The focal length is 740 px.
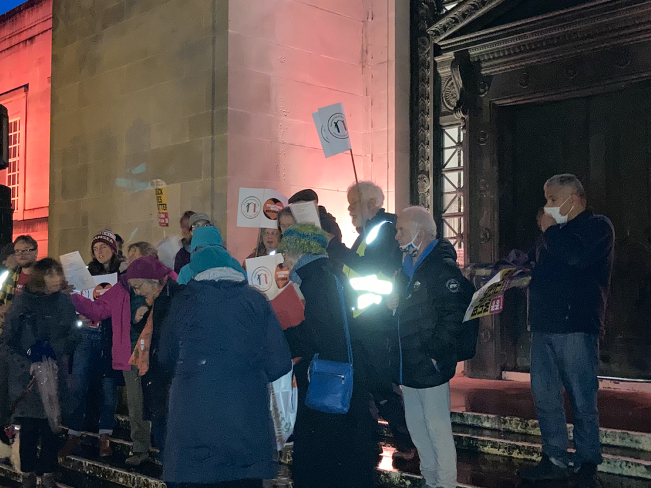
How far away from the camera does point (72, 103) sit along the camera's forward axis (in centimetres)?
1170

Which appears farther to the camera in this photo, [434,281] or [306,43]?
[306,43]

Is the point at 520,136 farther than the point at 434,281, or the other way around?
the point at 520,136

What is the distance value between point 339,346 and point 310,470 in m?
0.75

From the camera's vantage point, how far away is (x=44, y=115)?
55.8ft

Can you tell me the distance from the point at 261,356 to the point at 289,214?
297 centimetres

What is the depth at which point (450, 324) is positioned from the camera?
465cm

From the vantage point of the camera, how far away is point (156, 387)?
208 inches

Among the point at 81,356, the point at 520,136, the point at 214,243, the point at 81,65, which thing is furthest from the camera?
the point at 81,65

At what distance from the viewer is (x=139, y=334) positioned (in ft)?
20.5

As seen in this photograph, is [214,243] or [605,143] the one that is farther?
[605,143]

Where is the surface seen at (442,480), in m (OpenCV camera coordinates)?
(0.74, 1.52, 4.84)

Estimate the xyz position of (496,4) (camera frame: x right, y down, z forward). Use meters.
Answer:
(2.11, -2.98, 9.50)

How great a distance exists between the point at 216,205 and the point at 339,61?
9.28ft

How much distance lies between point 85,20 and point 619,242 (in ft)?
27.7

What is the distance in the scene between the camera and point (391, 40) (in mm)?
10391

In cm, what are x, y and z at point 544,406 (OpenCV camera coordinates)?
(149, 111, 522)

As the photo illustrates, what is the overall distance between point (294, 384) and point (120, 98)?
23.5 ft

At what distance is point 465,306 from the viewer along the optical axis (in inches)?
185

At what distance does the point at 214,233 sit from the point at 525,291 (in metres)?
6.05

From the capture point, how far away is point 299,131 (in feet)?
32.9

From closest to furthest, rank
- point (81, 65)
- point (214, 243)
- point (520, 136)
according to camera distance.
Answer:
point (214, 243) → point (520, 136) → point (81, 65)

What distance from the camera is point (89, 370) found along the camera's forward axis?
24.8 ft
